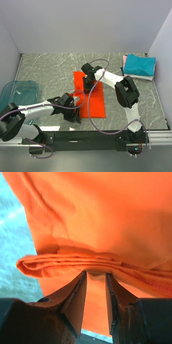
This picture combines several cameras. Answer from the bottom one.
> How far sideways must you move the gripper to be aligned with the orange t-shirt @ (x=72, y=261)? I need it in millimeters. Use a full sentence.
Measured left/right from the fingertips, the orange t-shirt @ (x=72, y=261) sits 26 millimeters to the left.
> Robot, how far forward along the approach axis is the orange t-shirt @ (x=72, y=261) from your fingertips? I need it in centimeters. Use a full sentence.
In the pointing direction, the distance still to close between the jaws and the orange t-shirt @ (x=72, y=261) is 1.4 centimeters.
